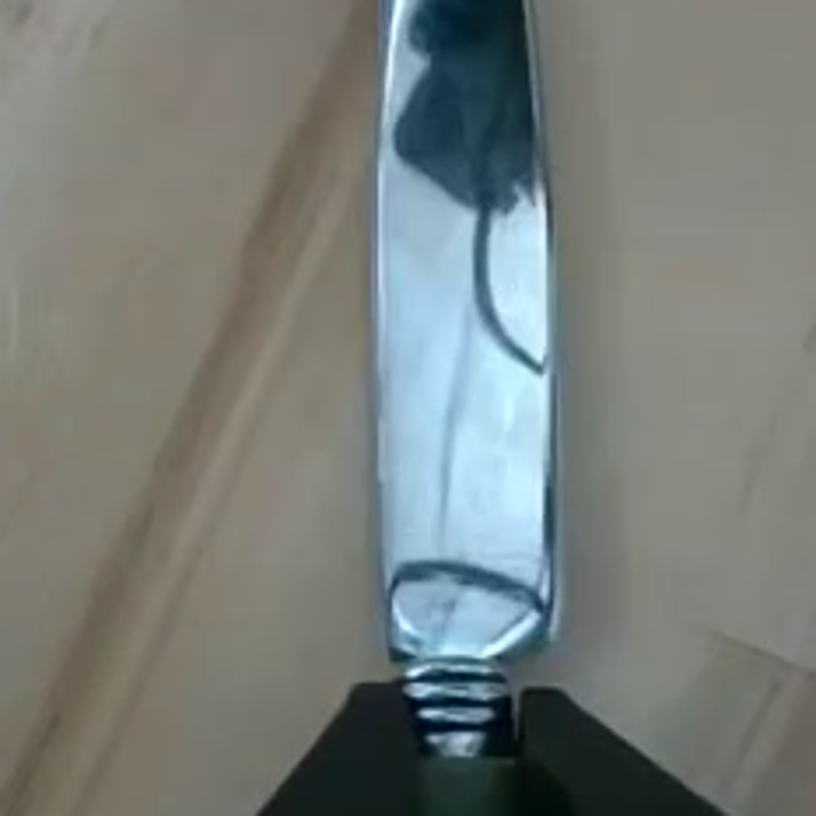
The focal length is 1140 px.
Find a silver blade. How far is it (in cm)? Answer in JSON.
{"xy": [467, 355], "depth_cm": 10.7}
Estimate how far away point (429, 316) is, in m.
0.109
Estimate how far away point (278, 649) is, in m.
0.107
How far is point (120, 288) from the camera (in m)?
0.115
